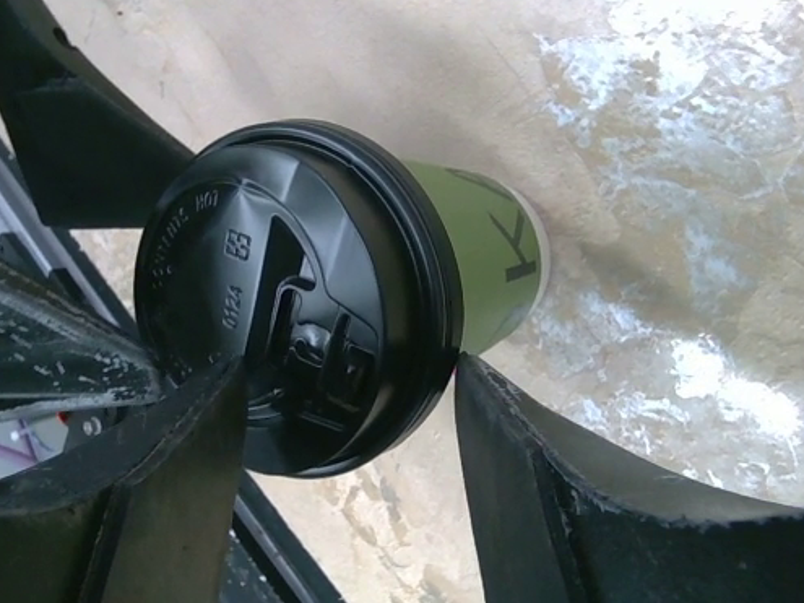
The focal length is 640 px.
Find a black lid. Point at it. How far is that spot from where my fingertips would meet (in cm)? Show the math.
Where the fingertips would meet: at (347, 368), depth ≈ 14.9 cm
Black lid: at (296, 252), depth ≈ 14.1 cm
Forward = object depth - fingertip depth = 14.1 - 14.9 = -0.8 cm
Right of the fingertips ≈ -1.1 cm
Down from the fingertips ≈ -2.6 cm
Distance = √(forward² + right² + down²) = √((-0.8)² + (-1.1)² + (-2.6)²) = 2.9 cm
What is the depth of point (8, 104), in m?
0.207
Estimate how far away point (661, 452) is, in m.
0.214
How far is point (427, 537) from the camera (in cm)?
28.6
